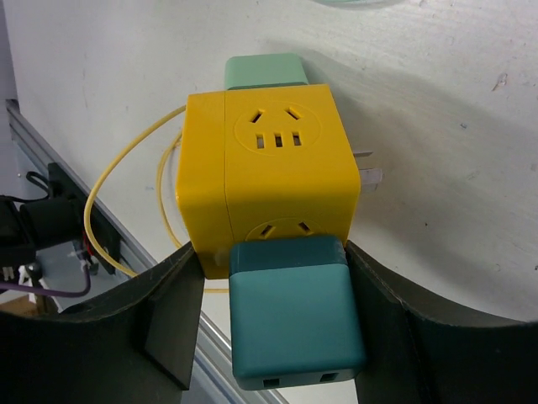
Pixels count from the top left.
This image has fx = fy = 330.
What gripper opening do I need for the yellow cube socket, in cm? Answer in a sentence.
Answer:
It's about 6 centimeters across.
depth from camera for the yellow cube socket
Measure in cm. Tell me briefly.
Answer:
About 11 centimeters.
